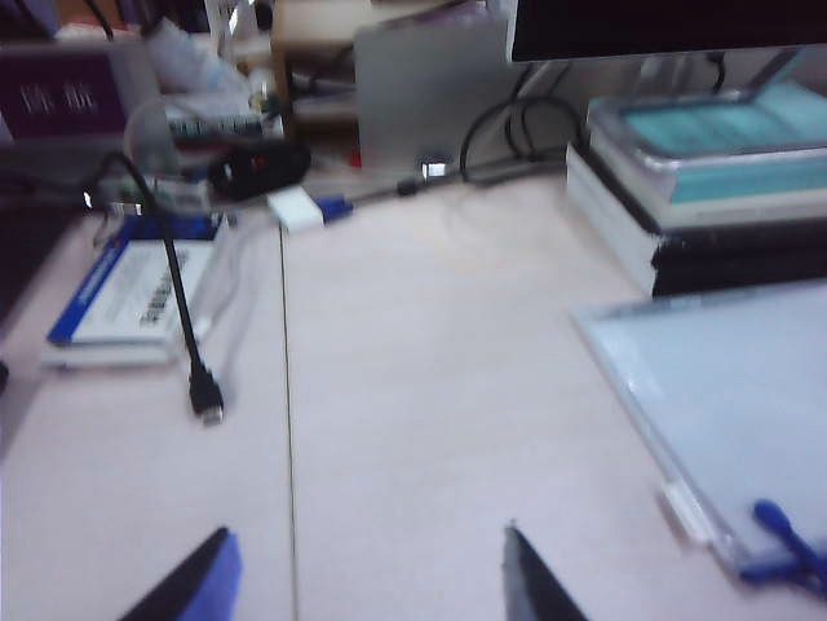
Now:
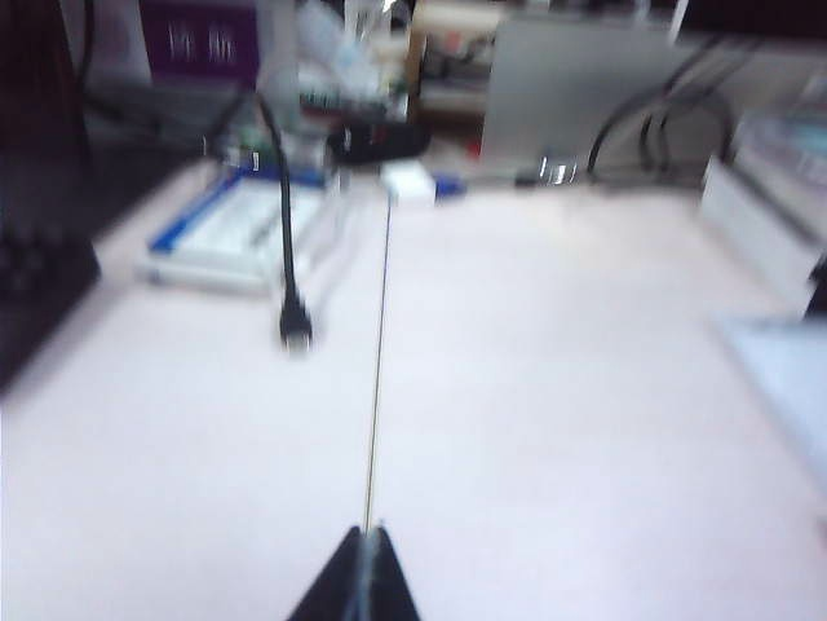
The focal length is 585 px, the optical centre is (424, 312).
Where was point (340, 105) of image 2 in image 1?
[215, 129]
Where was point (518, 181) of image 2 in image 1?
[400, 192]
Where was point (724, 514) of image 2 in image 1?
[581, 504]
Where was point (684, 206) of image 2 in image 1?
[551, 194]
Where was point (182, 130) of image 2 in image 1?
[57, 186]
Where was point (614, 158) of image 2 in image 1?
[484, 156]
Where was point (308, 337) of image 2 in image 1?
[220, 408]
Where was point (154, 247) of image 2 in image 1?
[57, 341]
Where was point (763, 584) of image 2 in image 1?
[610, 560]
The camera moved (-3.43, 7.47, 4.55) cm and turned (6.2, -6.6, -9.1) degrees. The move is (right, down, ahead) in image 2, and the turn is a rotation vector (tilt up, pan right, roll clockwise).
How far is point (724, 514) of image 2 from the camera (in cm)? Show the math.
Same point in image 1: (581, 504)
Lens distortion: small
Without the rotation = (581, 504) rotated by (-6.2, 6.6, 9.1) degrees = (624, 616)
Parallax in y = 616 - 514 = 102 px
Pixels from centre = 616 - 312 = 304 px
Depth = (focal length * move down - pixels from centre * move ahead) / parallax = (585 * 7.47 - 304 * 4.55) / 102 = (4369.95 - 1383.2) / 102 = 2986.75 / 102 = 29.3 cm
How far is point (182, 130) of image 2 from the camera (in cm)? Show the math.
Same point in image 1: (57, 186)
Lens distortion: small
Without the rotation = (57, 186) rotated by (-6.2, 6.6, 9.1) degrees = (168, 210)
Parallax in y = 210 - 130 = 80 px
Pixels from centre = 210 - 312 = -102 px
Depth = (focal length * move down - pixels from centre * move ahead) / parallax = (585 * 7.47 - (-102) * 4.55) / 80 = (4369.95 - (-464.1)) / 80 = 4834.05 / 80 = 60.4 cm
